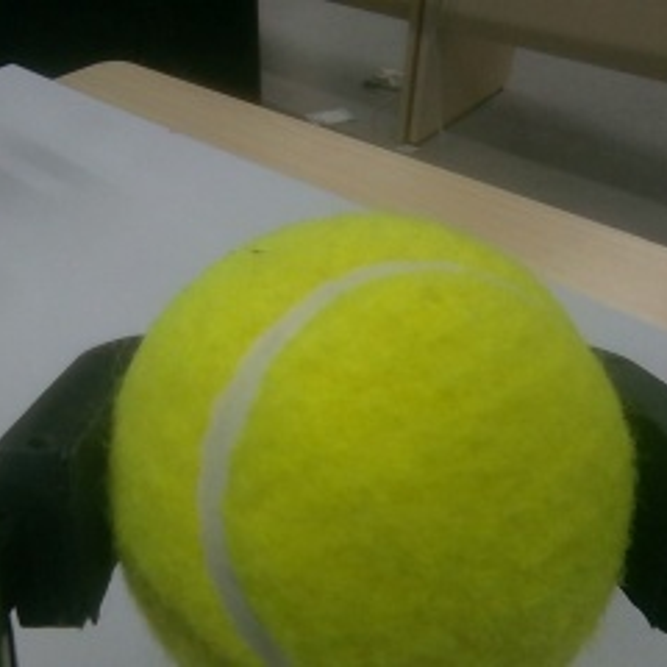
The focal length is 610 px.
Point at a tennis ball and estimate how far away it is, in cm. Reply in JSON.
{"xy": [371, 473], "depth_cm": 5.6}
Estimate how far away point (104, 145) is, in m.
0.394
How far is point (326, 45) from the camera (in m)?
2.361
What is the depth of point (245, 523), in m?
0.058
